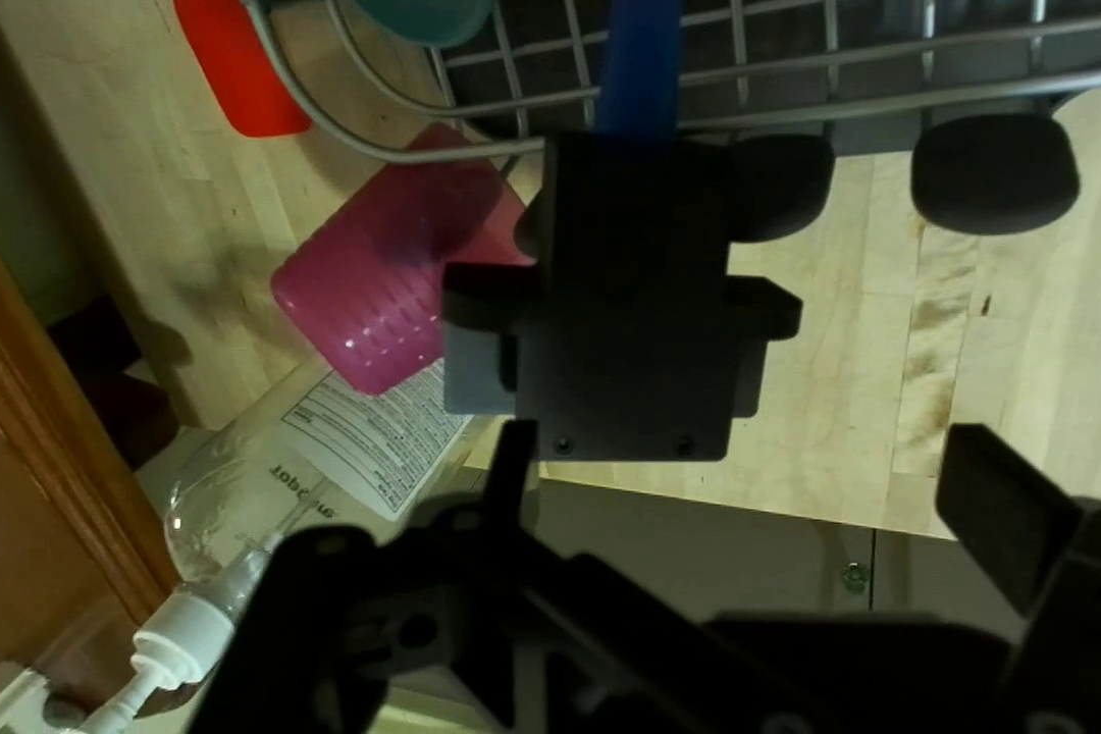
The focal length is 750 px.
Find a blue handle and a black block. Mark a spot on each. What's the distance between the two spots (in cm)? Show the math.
Blue handle: at (640, 77), depth ≈ 18.9 cm
Black block: at (634, 305), depth ≈ 19.1 cm
Offset across the image ≈ 5.7 cm
Depth offset = 19.1 - 18.9 = 0.2 cm
Straight-line distance = sqrt(offset across the image^2 + depth offset^2) = sqrt(5.7^2 + 0.2^2) = 5.7 cm
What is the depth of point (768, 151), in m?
0.237
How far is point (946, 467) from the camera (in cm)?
15.9
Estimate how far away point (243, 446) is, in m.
0.324
